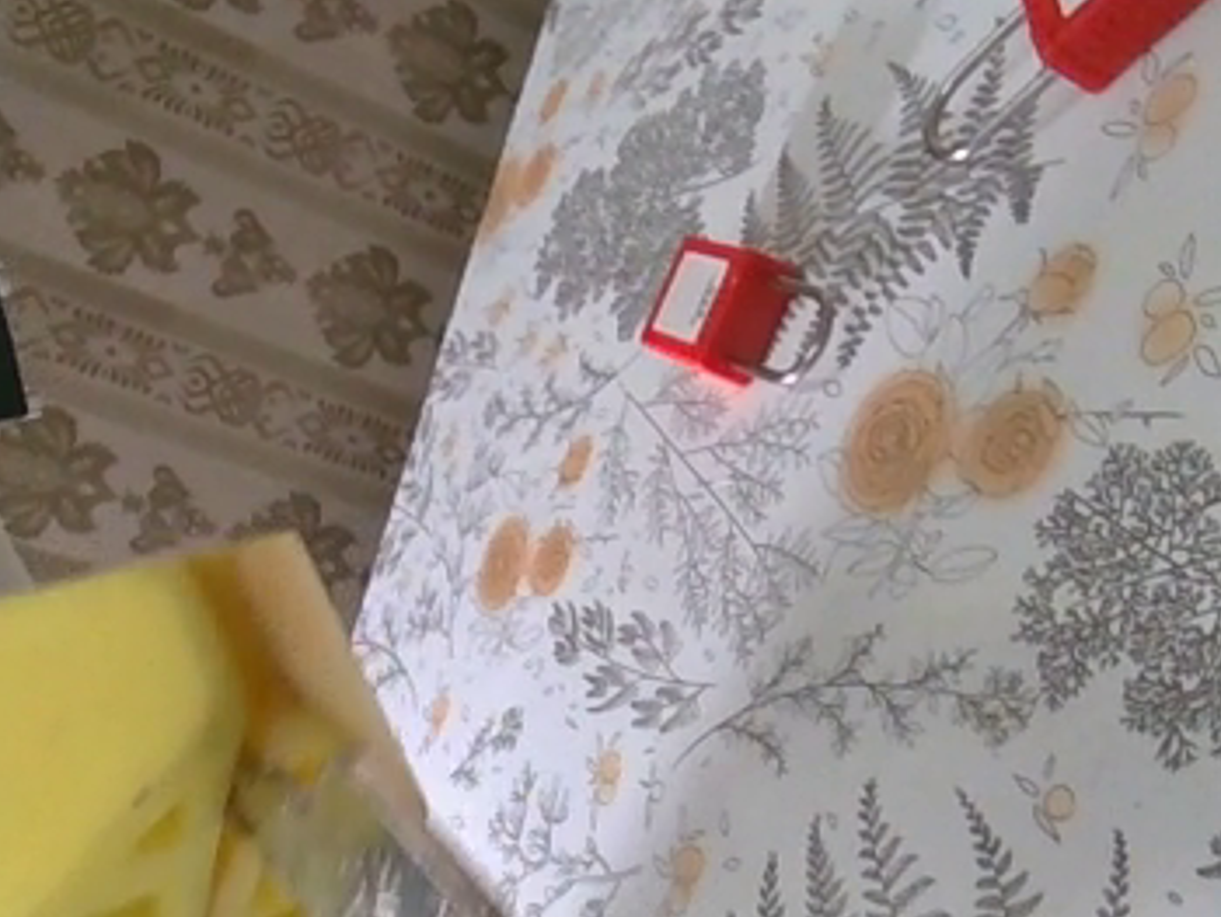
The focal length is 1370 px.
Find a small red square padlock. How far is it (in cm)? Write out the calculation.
Location: (720, 312)
Opposite edges: (718, 373), (766, 253)
Apparent size = sqrt((766 - 718)^2 + (373 - 253)^2) = 129 px
Actual size ≈ 3.8 cm
Distance from the camera = focal length * actual size / apparent size = 1370 * 3.8 / 129 = 40.4 cm
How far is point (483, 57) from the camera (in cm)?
75.7
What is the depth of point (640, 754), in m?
0.43
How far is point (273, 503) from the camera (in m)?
0.74
